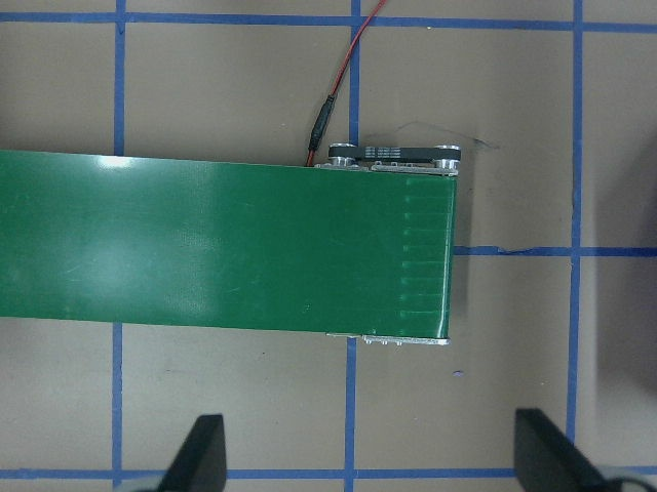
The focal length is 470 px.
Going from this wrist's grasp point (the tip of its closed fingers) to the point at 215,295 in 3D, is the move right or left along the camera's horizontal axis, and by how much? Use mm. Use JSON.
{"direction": "left", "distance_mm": 118}

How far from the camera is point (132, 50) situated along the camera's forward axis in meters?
0.48

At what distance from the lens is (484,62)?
0.49 metres

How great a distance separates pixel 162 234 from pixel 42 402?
0.790 feet

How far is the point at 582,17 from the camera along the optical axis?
0.50m

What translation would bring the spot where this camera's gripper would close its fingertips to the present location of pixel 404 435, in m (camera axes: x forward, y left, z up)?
(0.343, -0.064, -0.144)

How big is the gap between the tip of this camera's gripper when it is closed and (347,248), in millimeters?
274

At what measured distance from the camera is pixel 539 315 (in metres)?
0.50

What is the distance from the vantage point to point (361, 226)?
0.43 metres

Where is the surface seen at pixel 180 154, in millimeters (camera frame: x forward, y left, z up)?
(489, 159, 92)

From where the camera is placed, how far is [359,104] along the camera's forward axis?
0.49 meters

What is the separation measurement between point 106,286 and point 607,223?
50.3 cm

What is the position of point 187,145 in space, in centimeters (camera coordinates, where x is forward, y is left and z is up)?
(48.9, 15.2, 10.1)

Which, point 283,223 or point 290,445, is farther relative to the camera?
point 290,445

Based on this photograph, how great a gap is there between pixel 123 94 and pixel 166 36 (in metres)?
0.07

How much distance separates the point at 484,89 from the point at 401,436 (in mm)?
376

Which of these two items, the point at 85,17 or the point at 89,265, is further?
the point at 85,17

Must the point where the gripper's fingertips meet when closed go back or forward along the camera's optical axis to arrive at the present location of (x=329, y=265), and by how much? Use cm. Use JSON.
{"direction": "forward", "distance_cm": 26.8}

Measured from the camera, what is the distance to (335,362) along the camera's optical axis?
19.64 inches

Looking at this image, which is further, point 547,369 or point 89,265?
point 547,369

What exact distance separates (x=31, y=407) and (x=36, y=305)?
145 millimetres

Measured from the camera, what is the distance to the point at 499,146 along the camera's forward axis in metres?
0.50

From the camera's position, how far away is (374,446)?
19.78 inches

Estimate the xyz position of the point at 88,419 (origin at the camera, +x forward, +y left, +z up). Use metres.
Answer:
(0.494, 0.257, -0.185)

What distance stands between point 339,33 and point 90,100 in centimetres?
26.5
